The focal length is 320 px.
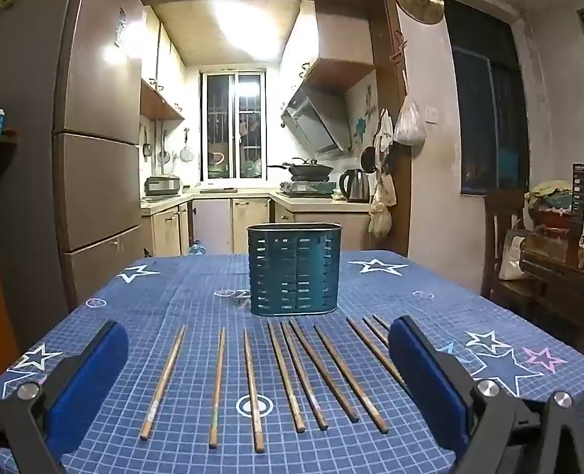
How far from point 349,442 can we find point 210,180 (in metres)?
3.611

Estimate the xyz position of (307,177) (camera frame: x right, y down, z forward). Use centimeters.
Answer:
(11.9, -45.2, 238.8)

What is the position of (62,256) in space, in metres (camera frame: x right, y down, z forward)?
(-0.653, 0.058, 0.727)

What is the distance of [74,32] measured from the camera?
1.987ft

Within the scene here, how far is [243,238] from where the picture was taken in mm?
3187

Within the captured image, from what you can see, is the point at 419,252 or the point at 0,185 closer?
the point at 0,185

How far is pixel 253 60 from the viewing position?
3.186m

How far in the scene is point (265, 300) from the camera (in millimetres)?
493

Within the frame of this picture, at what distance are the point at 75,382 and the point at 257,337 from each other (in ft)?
1.221

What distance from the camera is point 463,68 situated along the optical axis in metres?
1.568

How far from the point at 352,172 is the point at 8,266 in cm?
183.7

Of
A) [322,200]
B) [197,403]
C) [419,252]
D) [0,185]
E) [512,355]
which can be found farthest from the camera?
[322,200]

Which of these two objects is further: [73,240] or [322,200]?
[322,200]

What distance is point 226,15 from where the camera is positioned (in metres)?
2.074

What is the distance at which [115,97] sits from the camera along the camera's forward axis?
936 millimetres

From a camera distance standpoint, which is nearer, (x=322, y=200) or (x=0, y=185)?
(x=0, y=185)

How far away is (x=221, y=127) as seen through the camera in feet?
11.523

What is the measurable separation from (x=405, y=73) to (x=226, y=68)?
2.596 m

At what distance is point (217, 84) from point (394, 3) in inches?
101.11

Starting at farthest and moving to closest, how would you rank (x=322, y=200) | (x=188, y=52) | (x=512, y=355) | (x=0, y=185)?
(x=188, y=52) → (x=322, y=200) → (x=0, y=185) → (x=512, y=355)

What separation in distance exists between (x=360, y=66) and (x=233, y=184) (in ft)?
7.233

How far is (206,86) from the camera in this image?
3.359 metres

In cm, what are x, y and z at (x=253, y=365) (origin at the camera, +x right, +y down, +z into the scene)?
(-4.3, 15.4, 35.5)
